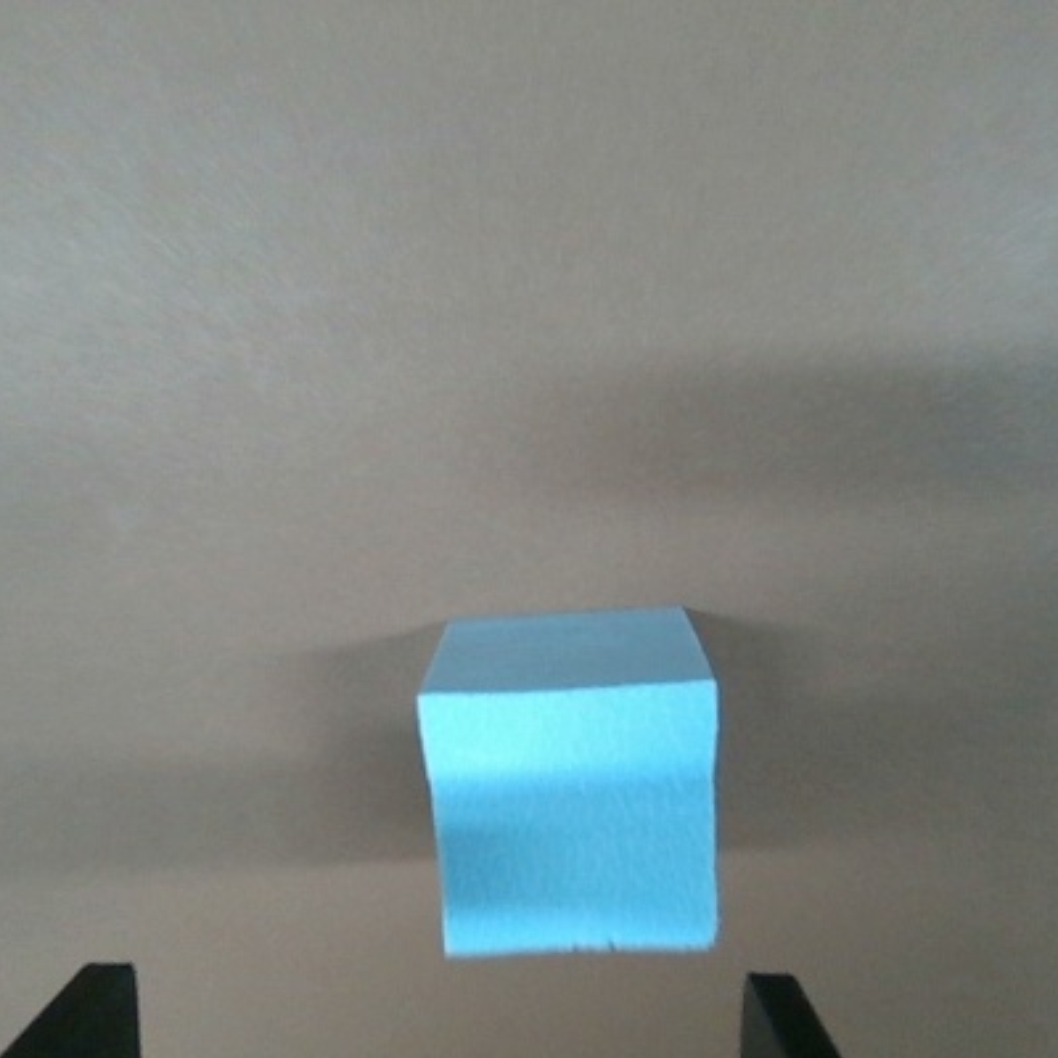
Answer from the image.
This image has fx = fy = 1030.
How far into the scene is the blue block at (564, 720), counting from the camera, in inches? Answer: 7.6
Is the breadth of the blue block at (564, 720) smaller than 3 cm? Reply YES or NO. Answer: NO
